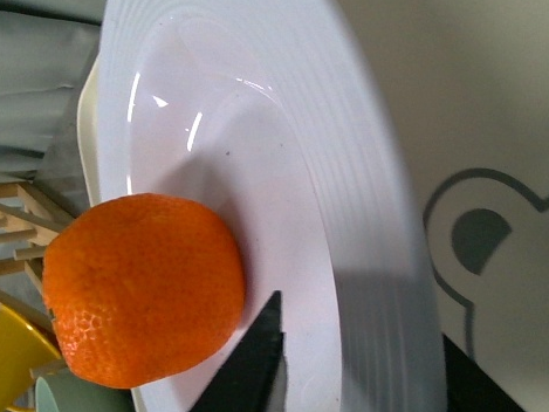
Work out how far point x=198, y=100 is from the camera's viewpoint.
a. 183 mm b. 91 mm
a. 183 mm
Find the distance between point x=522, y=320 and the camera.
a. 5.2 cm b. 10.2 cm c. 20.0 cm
b. 10.2 cm
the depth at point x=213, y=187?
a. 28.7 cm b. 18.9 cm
b. 18.9 cm
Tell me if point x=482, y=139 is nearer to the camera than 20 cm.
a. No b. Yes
b. Yes
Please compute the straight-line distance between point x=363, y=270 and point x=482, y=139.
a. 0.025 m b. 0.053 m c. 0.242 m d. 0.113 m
b. 0.053 m
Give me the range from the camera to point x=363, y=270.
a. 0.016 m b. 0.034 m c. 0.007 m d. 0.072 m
d. 0.072 m
